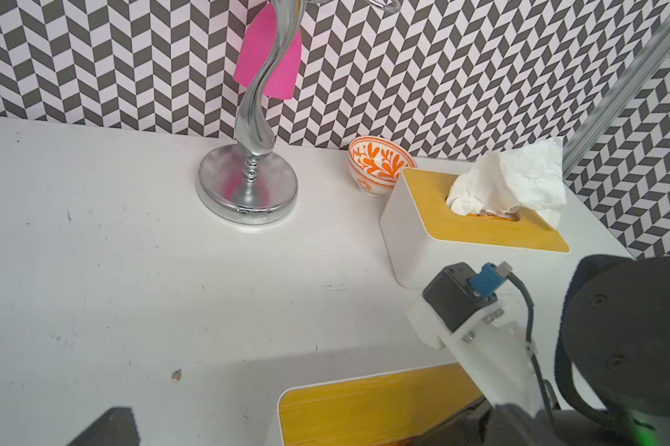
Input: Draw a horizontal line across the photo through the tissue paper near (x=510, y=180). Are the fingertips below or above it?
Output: Below
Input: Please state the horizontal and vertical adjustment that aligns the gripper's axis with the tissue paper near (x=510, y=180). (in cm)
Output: 25.3 cm to the right; 8.2 cm down
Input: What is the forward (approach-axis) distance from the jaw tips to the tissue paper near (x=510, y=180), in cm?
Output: About 34.0 cm
